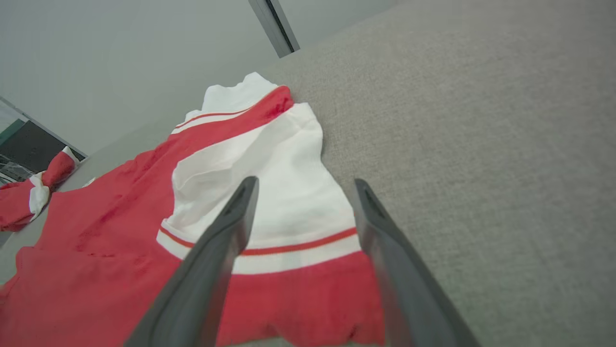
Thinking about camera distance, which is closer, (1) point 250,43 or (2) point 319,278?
(2) point 319,278

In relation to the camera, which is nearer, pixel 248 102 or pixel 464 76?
pixel 464 76

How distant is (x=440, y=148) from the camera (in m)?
0.14

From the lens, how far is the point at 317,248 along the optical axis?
4.99 inches

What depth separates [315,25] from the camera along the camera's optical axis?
1.957ft

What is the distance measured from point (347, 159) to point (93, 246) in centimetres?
26.0

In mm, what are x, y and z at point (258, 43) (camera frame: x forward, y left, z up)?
(626, 128, 339)

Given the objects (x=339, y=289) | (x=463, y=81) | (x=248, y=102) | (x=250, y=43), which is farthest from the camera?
(x=250, y=43)

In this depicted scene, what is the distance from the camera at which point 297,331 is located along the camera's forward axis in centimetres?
10.9

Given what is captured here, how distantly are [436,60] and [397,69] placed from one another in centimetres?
3.1

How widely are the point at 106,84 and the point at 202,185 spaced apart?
821 millimetres

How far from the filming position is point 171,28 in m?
0.60

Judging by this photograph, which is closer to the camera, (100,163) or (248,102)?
(248,102)

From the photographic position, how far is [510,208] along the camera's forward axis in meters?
0.11

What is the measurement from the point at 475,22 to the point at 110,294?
0.38 metres

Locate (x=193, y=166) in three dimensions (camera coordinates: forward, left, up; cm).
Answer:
(18.5, 8.9, 0.3)

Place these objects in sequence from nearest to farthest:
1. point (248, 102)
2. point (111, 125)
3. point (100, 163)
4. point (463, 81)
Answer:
point (463, 81)
point (248, 102)
point (100, 163)
point (111, 125)

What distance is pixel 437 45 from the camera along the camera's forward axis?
0.20 m

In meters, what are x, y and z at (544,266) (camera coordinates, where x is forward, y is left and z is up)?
(0.090, -0.097, -0.039)

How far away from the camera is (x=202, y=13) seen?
578 mm

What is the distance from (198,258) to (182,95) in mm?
809

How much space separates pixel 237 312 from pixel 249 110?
0.605ft

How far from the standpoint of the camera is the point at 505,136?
12.8 cm
